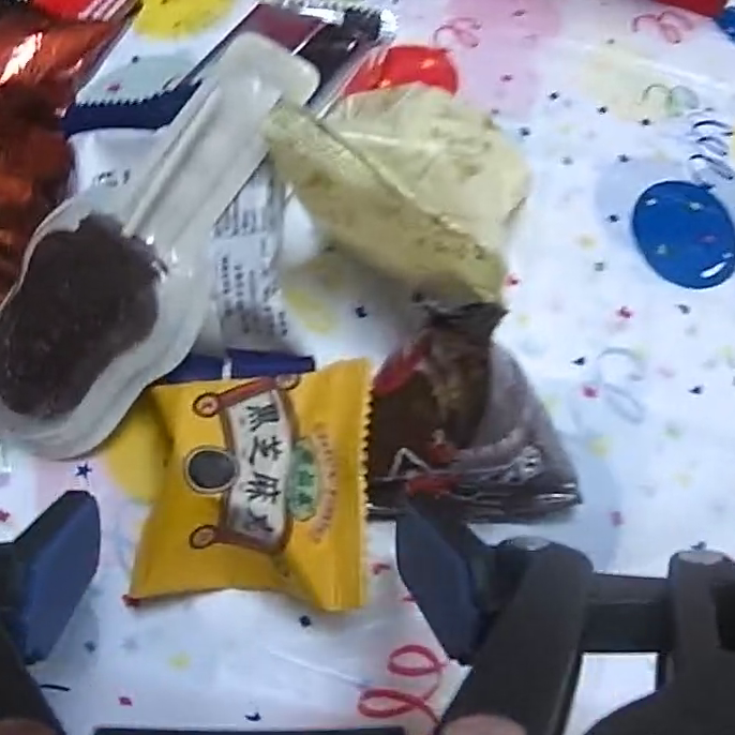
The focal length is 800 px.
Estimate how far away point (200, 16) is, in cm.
29.3
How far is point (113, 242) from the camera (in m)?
0.192
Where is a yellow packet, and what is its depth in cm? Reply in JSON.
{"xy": [260, 504], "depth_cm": 16.2}
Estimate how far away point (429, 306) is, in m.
0.200
